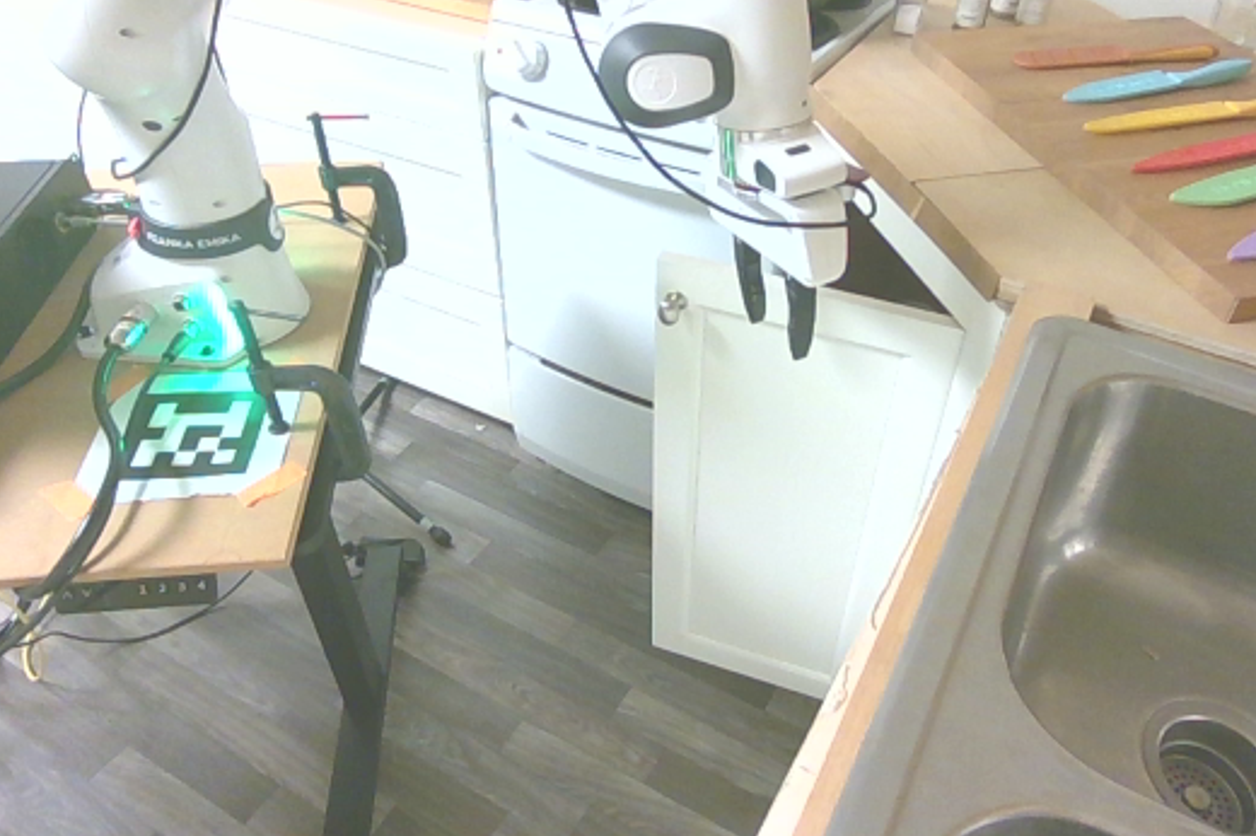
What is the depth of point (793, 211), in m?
0.774
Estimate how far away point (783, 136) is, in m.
0.789
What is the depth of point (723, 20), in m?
0.745
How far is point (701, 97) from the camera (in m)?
0.755
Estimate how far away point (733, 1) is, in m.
0.740
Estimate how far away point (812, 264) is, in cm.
78.7
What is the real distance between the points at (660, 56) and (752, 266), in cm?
25.7
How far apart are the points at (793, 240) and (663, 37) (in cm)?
19.8
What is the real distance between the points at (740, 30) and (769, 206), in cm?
15.6
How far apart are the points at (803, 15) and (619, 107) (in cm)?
16.4
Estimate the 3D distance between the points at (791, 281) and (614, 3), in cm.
29.1
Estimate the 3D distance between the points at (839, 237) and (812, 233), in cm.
2.6
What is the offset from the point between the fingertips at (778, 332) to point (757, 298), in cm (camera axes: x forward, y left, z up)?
1.8, 2.0, 3.4
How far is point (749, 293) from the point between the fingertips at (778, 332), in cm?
4.9
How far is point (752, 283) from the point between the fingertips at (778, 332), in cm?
5.5
